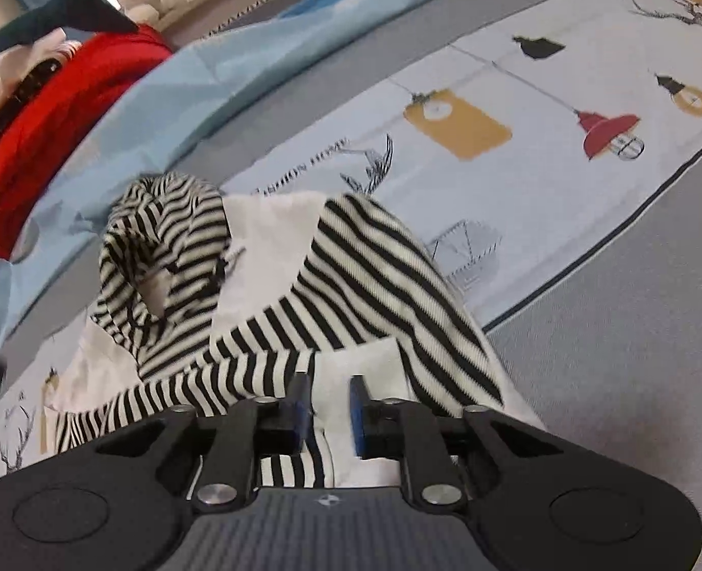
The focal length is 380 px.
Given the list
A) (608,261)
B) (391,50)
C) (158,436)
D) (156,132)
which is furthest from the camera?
(156,132)

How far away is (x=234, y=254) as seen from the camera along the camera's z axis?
354mm

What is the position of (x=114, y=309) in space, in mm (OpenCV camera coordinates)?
(-240, 23, 336)

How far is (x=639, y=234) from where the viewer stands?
0.703 feet

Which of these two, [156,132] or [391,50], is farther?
[156,132]

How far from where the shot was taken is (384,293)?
246mm

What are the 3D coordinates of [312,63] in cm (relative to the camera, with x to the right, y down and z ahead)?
(-5.6, -34.5, 52.4)

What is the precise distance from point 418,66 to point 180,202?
0.325 metres

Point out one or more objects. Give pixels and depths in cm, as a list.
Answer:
- black-and-white striped garment [375, 269]: 25.5 cm
- printed sheet [563, 68]: 31.7 cm

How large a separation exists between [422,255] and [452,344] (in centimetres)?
6.5

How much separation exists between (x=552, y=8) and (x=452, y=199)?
39.1 cm

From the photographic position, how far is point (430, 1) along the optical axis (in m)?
0.503

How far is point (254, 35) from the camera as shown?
0.529 m

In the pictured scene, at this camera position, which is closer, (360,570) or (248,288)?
(360,570)

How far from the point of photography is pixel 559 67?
31.9cm

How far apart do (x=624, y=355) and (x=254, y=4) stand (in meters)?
1.227

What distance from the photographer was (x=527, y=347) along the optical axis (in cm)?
21.8

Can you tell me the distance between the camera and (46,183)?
0.563 metres
